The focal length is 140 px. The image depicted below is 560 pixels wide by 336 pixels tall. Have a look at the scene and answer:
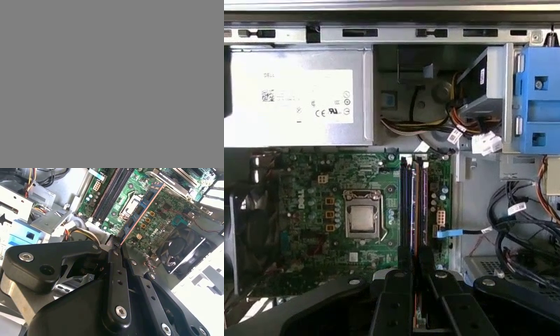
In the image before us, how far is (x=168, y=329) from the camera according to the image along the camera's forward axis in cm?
6.3

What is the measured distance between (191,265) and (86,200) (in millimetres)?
269

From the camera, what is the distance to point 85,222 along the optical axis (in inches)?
14.05

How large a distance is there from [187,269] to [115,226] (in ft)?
0.650

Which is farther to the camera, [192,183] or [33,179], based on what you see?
[192,183]

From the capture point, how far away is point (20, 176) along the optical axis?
0.952 ft

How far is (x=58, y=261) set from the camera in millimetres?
78

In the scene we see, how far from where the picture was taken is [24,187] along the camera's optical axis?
275 mm

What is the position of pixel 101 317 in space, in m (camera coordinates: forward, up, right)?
(0.064, -0.031, -0.005)

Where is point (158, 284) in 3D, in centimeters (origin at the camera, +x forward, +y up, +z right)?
(10.5, -2.5, 3.6)

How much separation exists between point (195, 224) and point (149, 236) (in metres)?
0.114

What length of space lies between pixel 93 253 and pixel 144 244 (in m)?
0.312

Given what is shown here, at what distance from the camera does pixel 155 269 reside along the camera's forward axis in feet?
1.164

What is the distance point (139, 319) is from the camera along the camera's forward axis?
0.235 ft

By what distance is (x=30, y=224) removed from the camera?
20.9 centimetres

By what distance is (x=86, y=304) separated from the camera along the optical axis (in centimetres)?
6.7

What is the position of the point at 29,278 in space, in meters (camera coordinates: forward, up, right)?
(0.064, -0.012, -0.039)

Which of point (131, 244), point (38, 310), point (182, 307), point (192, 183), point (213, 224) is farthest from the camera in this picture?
point (131, 244)

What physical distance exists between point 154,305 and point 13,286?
2.86 inches

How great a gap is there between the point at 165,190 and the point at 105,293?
1.079ft

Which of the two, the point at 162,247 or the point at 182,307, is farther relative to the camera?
the point at 162,247

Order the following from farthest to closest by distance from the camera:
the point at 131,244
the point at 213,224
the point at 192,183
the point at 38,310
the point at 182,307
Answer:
the point at 131,244, the point at 192,183, the point at 213,224, the point at 182,307, the point at 38,310

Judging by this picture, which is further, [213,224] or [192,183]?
[192,183]
